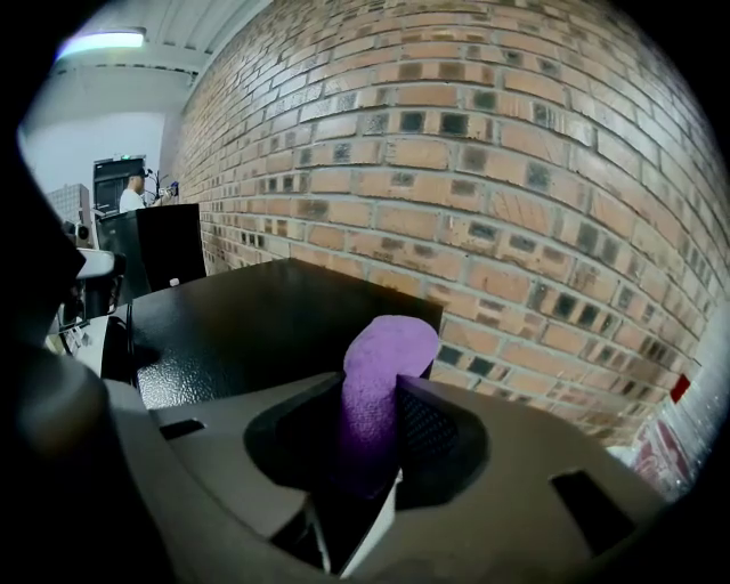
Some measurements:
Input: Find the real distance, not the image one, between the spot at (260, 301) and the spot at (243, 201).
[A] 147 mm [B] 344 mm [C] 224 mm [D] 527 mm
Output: [D]
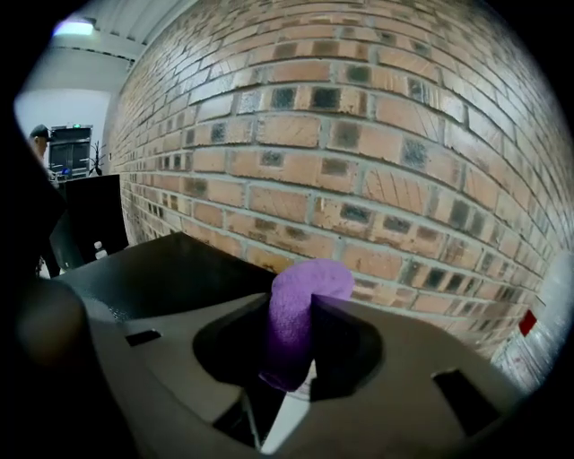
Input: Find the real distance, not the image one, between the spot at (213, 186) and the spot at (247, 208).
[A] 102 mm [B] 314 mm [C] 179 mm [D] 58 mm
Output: [A]
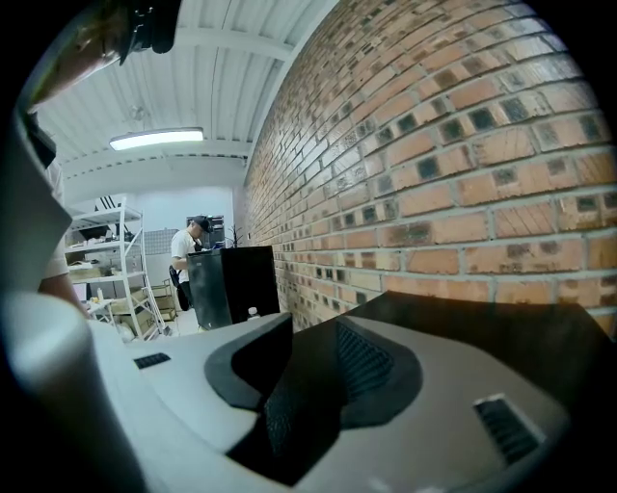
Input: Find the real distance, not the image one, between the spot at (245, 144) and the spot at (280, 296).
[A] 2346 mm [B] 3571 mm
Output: [A]
